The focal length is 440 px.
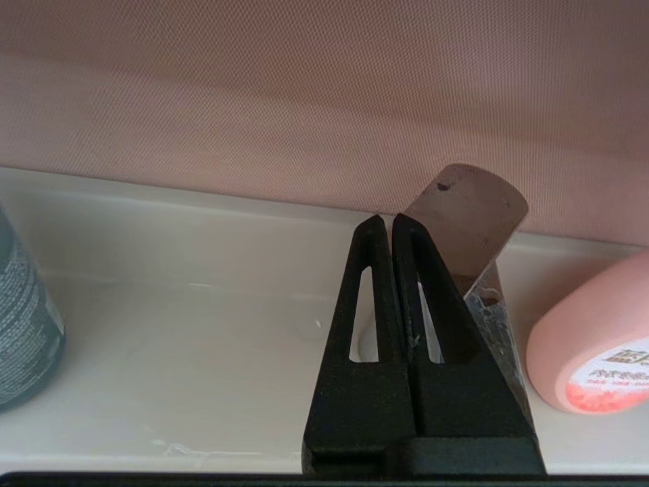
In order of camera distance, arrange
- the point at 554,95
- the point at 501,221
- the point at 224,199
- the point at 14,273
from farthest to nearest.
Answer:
the point at 224,199 > the point at 554,95 > the point at 14,273 > the point at 501,221

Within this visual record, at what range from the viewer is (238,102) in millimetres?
251

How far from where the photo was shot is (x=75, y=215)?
290 millimetres

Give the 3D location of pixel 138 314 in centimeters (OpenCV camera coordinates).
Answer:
(-13.2, 5.1, 32.1)

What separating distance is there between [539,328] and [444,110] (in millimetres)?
152

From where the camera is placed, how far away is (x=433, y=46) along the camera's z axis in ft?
0.75

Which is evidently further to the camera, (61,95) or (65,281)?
(65,281)

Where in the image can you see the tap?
[466, 216]

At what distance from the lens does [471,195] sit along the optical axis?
17.6cm

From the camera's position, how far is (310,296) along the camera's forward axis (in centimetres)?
33.8

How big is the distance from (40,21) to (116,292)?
0.18m

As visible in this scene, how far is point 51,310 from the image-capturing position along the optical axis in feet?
0.83

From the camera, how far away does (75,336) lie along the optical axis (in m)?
0.30

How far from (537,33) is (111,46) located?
8.62 inches

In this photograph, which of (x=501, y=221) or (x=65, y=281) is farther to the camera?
(x=65, y=281)

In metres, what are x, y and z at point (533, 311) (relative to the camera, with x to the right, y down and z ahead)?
(0.157, 0.051, 0.321)

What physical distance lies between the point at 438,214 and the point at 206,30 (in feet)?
0.50

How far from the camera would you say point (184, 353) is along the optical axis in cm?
30.7
